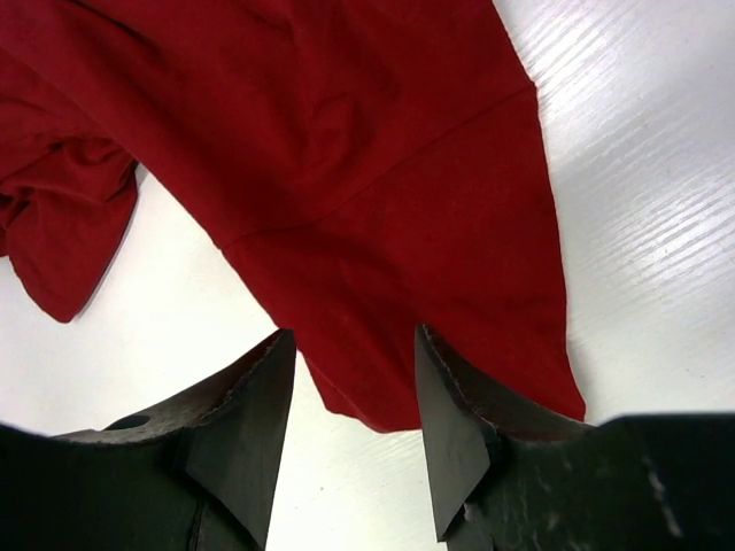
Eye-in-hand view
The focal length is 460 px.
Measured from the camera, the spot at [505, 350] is 23 centimetres away.
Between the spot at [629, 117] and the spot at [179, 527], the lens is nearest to the spot at [179, 527].
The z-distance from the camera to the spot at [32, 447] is 4 centimetres.
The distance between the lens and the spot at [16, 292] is 36 centimetres.
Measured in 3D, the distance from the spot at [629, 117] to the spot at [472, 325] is 12 centimetres.
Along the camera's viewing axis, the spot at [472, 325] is 23 centimetres out.
